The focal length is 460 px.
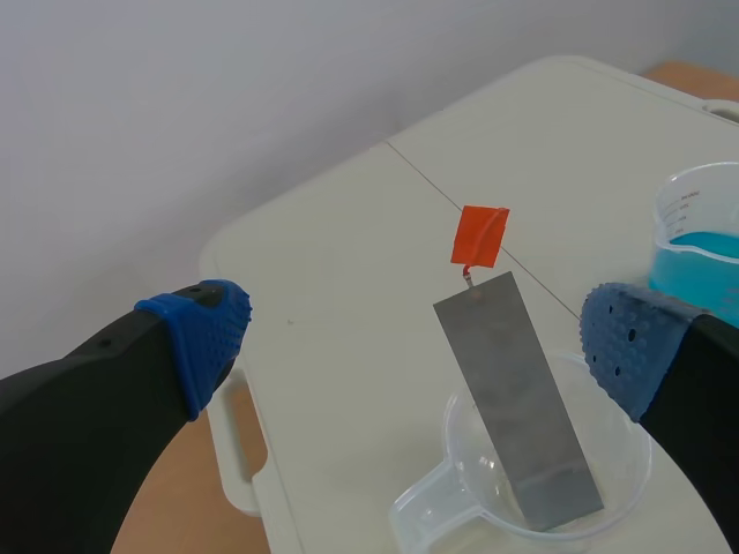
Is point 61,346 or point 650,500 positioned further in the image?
point 61,346

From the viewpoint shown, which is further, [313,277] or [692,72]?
[692,72]

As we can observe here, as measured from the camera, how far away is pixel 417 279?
415 mm

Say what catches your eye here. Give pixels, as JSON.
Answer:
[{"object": "blue-solution beaker", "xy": [695, 208]}]

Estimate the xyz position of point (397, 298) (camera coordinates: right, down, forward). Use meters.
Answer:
(0.022, 0.012, 0.408)

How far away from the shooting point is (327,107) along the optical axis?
0.672 meters

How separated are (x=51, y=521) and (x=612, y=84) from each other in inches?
24.27

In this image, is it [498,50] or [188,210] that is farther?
[498,50]

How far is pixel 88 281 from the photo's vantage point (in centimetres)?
67.4

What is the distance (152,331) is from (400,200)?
430mm

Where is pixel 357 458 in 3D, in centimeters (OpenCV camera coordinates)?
(-1.2, 12.3, 32.2)

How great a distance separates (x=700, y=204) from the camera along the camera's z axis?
312 millimetres

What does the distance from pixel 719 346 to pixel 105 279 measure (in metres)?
0.768

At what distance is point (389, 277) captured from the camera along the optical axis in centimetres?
42.6

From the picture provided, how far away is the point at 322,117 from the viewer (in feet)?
2.224

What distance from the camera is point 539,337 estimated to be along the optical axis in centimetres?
34.3

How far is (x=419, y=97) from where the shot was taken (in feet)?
2.383

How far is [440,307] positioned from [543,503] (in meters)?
0.132
